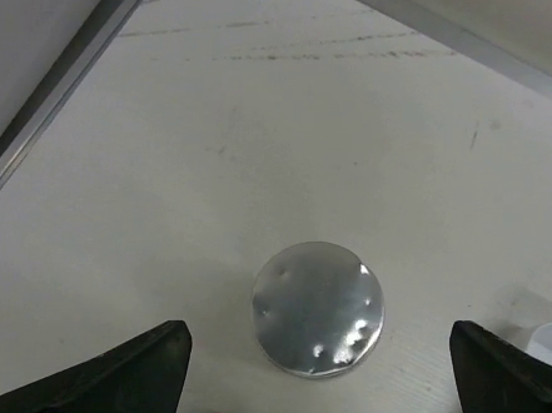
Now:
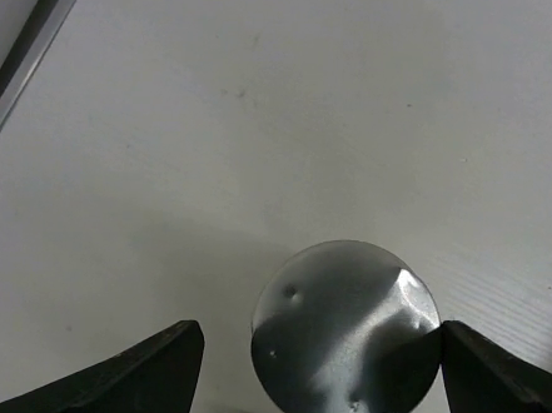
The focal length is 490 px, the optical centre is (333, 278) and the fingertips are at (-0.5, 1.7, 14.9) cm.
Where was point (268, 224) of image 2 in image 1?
[241, 252]
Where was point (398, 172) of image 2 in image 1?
[349, 212]
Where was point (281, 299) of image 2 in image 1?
[274, 276]
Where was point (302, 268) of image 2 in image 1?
[288, 256]
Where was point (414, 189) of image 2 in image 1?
[362, 225]
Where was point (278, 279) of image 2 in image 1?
[270, 264]
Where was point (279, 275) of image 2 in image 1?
[271, 263]
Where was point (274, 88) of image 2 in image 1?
[249, 146]
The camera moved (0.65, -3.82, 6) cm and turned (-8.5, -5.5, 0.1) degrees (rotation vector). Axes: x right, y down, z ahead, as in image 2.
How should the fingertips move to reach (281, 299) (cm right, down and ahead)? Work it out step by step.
In image 1: (274, 276)
Lens distortion: small
With the camera's turn undone = (274, 276) rotated by (8.5, 5.5, -0.1) degrees = (321, 203)
Shift in y = 203 - 299 = -96 px
Pixels from centre = 203 - 278 = -75 px
Depth = (focal length * move down - pixels from centre * move ahead) / shift = (490 * (-3.82) - (-75) * 6) / (-96) = (-1871.8 - (-450)) / (-96) = -1421.8 / (-96) = 14.8 cm
Right of the camera = (x - centre x) * depth / focal length = (281 - 333) * 14.8 / 490 = -1.6 cm
Down from the camera = (y - centre y) * depth / focal length = (299 - 278) * 14.8 / 490 = 0.6 cm
From the fingertips = (right, down, depth) - fingertips = (-1.6, 0.6, 14.8) - (-0.5, 1.7, 14.9) = (-1.1, -1.1, -0.1) cm
Between the fingers? maybe
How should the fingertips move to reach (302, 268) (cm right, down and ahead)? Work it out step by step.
In image 1: (288, 256)
Lens distortion: small
With the camera's turn undone = (288, 256) rotated by (8.5, 5.5, -0.1) degrees = (335, 182)
Shift in y = 182 - 268 = -86 px
Pixels from centre = 182 - 278 = -96 px
Depth = (focal length * move down - pixels from centre * move ahead) / shift = (490 * (-3.82) - (-96) * 6) / (-86) = (-1871.8 - (-576)) / (-86) = -1295.8 / (-86) = 15.1 cm
Right of the camera = (x - centre x) * depth / focal length = (302 - 333) * 15.1 / 490 = -1.0 cm
Down from the camera = (y - centre y) * depth / focal length = (268 - 278) * 15.1 / 490 = -0.3 cm
From the fingertips = (right, down, depth) - fingertips = (-1.0, -0.3, 15.1) - (-0.5, 1.7, 14.9) = (-0.5, -2.0, 0.2) cm
Between the fingers? no
